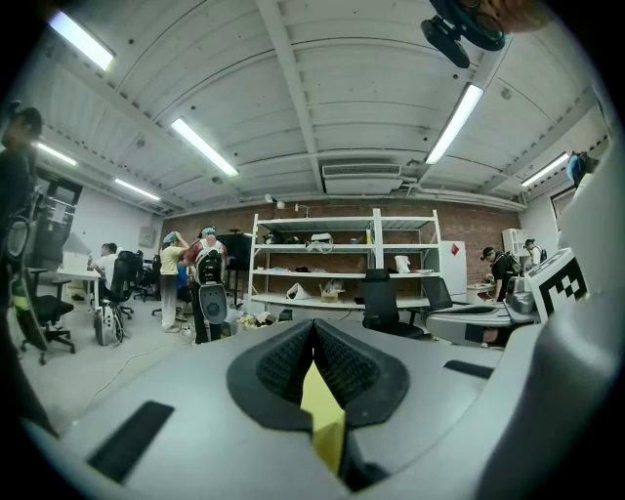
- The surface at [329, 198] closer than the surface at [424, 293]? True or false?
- False
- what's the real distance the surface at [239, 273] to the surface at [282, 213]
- ~1.65 m
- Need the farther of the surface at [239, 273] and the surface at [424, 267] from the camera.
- The surface at [239, 273]
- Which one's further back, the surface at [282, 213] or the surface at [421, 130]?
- The surface at [282, 213]
